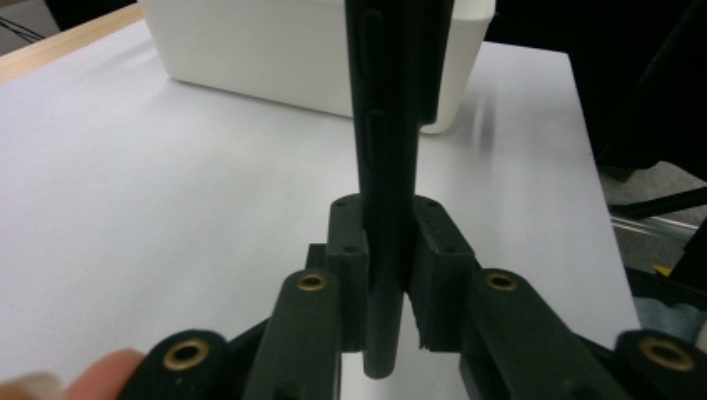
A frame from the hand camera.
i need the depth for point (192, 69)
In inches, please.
12.3 inches
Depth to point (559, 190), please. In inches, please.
10.5 inches
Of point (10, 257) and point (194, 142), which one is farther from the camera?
point (194, 142)
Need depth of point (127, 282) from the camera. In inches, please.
7.5 inches
